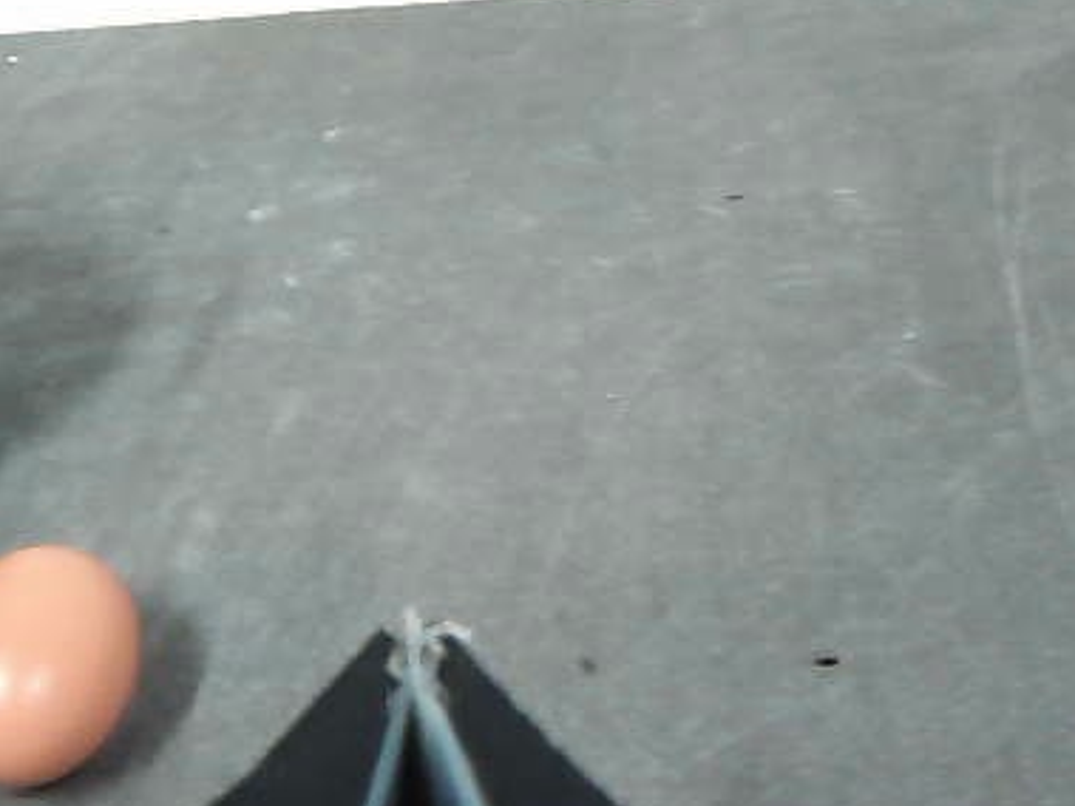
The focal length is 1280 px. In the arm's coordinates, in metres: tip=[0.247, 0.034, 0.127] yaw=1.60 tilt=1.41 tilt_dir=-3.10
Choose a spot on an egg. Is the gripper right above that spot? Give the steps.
Egg: pixel (35, 654)
Where the gripper would land: below the image
Gap right in the image ≈ -0.086 m
Gap up in the image ≈ 0.099 m
Image right, in the arm's axes = (cos(yaw), sin(yaw)) = (cos(1.60), sin(1.60)) = (-0.029, 1.000)
Image up, in the arm's axes = (-sin(yaw), cos(yaw)) = (-1.000, -0.029)
Move = gap right × image right + gap up × image up = -0.086 × (-0.029, 1.000) + 0.099 × (-1.000, -0.029) = (-0.097, -0.089) m
Goal = tip + move = (0.247, 0.034) + (-0.097, -0.089) = (0.150, -0.055) m
Distance to move = √((-0.097)² + (-0.089)²) = 0.132 m
Lined up (within 0.02 m)? 0.132 ≥ 0.02, so no
